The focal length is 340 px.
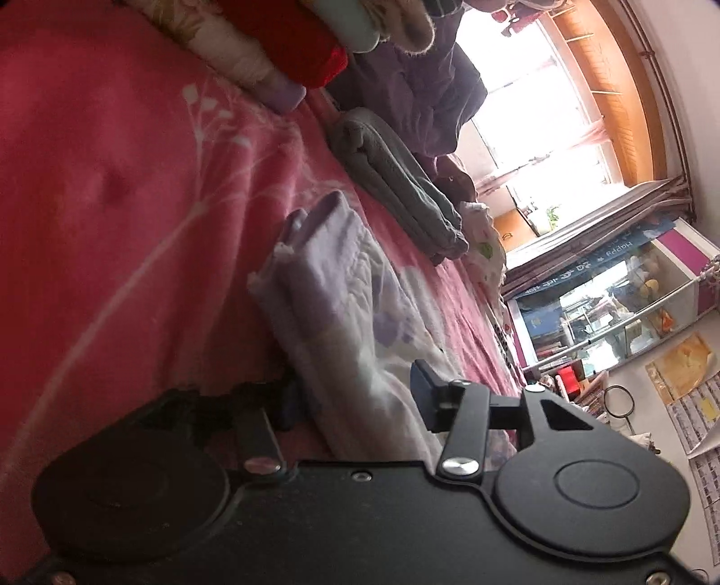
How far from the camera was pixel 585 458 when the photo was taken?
54 mm

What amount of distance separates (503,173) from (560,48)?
1.573 meters

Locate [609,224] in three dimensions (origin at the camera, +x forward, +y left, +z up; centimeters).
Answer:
(187.7, -174.9, 46.0)

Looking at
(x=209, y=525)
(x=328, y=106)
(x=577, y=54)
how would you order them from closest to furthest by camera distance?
(x=209, y=525) < (x=328, y=106) < (x=577, y=54)

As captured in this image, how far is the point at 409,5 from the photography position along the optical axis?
17.4 centimetres

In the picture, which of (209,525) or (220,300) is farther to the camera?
(220,300)

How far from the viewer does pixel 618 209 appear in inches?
71.79

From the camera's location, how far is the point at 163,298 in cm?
10.5

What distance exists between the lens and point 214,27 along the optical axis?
16.8cm

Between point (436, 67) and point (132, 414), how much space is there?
61.8cm

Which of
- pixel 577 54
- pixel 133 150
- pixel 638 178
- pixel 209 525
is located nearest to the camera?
pixel 209 525

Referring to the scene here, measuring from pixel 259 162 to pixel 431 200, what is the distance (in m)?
0.283

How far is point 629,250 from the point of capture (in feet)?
5.789

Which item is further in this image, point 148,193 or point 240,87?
point 240,87

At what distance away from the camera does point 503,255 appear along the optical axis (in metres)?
0.779

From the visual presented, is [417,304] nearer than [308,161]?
No

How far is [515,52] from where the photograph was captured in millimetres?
2466

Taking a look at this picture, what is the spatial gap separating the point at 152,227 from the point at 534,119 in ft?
12.231

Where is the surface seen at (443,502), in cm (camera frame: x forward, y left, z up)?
(5.1, -1.5, -3.9)

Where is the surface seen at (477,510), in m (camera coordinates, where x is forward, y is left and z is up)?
(0.048, -0.021, -0.040)

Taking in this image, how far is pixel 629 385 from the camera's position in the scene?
4.774 ft

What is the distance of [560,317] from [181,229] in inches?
89.73

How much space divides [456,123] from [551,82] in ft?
10.513
